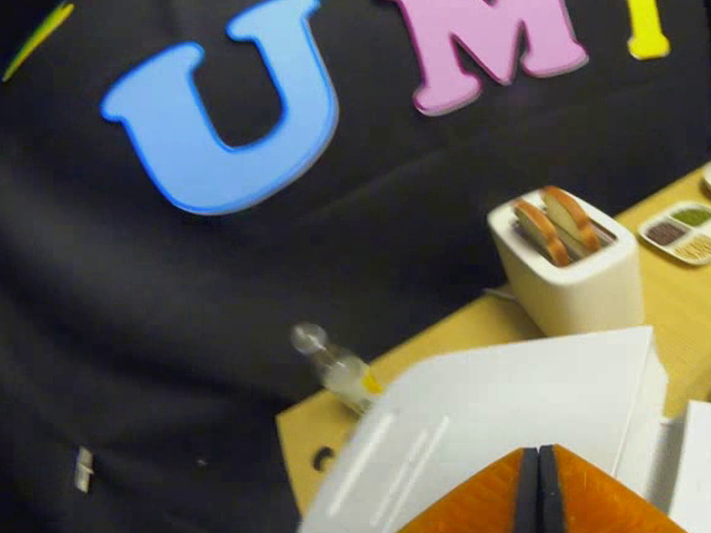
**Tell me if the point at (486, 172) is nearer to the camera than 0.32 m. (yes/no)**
No

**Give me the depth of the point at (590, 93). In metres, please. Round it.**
0.57 m

